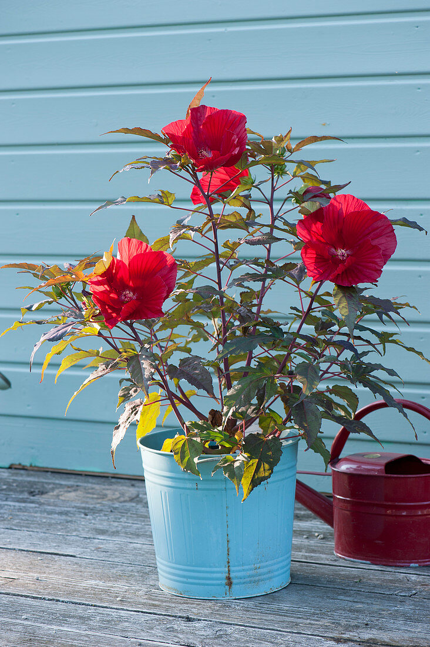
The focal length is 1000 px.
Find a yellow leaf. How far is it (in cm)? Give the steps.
Position in the image: (148, 415)
Opposite edges: (138, 442), (156, 393)
Size in pixels = √((156 − 138)² + (442 − 393)²) = 52 px
Real size ≈ 9.7 cm
Distance = focal length × real size ÷ size in pixels = 1000 × 9.7 ÷ 52 = 186.5 cm
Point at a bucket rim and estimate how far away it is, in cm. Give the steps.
Position in the image: (203, 455)
Opposite edges: (138, 445), (295, 444)
Size in pixels = √((295 − 138)² + (445 − 444)²) = 157 px
Real size ≈ 28.6 cm
Distance = focal length × real size ÷ size in pixels = 1000 × 28.6 ÷ 157 = 182.2 cm
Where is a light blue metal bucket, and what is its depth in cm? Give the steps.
Position in the image: (218, 525)
Opposite edges: (144, 472), (289, 573)
Size in pixels = √((289 − 144)² + (573 − 472)²) = 177 px
Real size ≈ 32.1 cm
Distance = focal length × real size ÷ size in pixels = 1000 × 32.1 ÷ 177 = 181.4 cm
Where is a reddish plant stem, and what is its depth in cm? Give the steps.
Position in the image: (219, 280)
Opposite edges: (196, 173), (231, 387)
Size in pixels = √((231 − 196)² + (387 − 173)²) = 217 px
Real size ≈ 39.4 cm
Distance = focal length × real size ÷ size in pixels = 1000 × 39.4 ÷ 217 = 181.6 cm
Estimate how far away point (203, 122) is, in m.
1.633
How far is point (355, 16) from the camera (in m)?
2.420
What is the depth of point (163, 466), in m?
1.811
